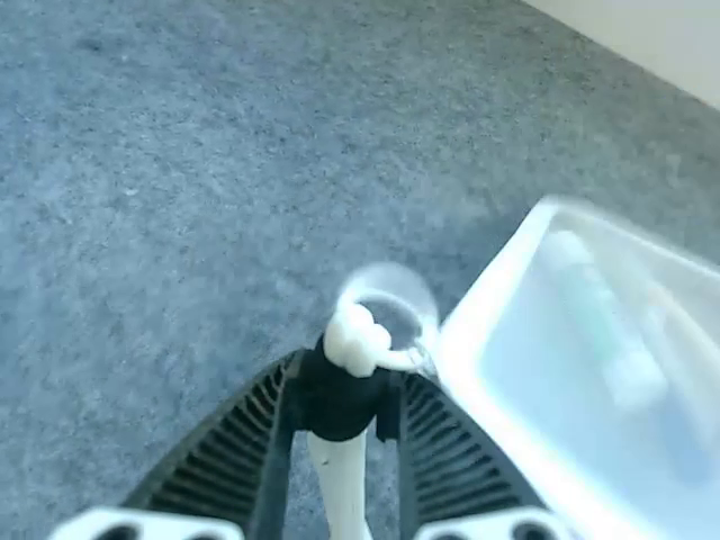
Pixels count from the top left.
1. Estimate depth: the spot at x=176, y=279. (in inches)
The depth is 9.6 in.
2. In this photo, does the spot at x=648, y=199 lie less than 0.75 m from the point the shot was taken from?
yep
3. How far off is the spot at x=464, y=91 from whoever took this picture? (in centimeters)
36.8 cm or so.
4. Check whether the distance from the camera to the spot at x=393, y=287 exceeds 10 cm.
yep
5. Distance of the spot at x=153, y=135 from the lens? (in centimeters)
Roughly 30.0 cm.
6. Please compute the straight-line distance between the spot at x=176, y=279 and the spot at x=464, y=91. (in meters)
0.243 m or so.
